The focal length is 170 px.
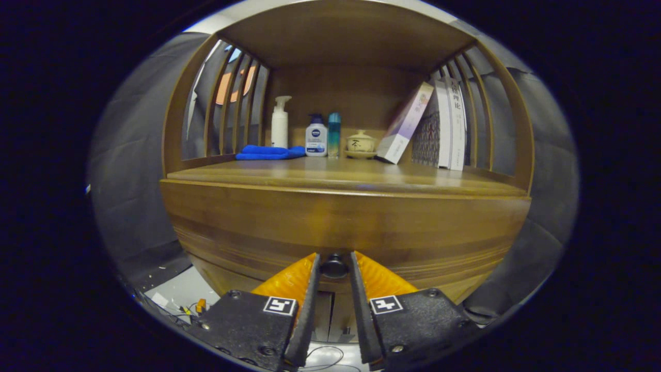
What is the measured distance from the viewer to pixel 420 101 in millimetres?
277

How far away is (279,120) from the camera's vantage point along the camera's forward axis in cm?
38.9

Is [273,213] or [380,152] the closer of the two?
[273,213]

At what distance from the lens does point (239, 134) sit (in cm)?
36.3

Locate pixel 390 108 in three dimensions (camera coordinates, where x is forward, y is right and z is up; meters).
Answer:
(0.426, 0.164, 0.289)

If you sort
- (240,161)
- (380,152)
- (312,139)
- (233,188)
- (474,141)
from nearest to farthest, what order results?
(233,188) → (474,141) → (240,161) → (380,152) → (312,139)

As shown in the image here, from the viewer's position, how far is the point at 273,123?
39.1 centimetres

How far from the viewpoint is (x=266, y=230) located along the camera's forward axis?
15.1 cm

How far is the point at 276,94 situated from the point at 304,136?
198mm

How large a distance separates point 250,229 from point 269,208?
0.04 metres

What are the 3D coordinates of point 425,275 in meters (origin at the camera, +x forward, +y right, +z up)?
(0.153, 0.104, -0.110)

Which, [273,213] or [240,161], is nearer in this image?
[273,213]

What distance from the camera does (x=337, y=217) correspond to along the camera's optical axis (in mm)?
140

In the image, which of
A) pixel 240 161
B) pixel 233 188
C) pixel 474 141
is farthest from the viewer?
pixel 240 161

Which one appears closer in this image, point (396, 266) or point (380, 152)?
point (396, 266)

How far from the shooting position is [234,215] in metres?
0.15

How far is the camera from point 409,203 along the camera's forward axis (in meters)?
0.13

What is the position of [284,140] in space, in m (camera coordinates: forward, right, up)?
(0.412, -0.134, 0.157)

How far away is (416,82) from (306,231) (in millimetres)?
585

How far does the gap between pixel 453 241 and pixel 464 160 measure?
266 millimetres

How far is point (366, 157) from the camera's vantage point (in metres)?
0.42

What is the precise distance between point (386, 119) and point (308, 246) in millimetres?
456

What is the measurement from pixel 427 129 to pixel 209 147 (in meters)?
0.49
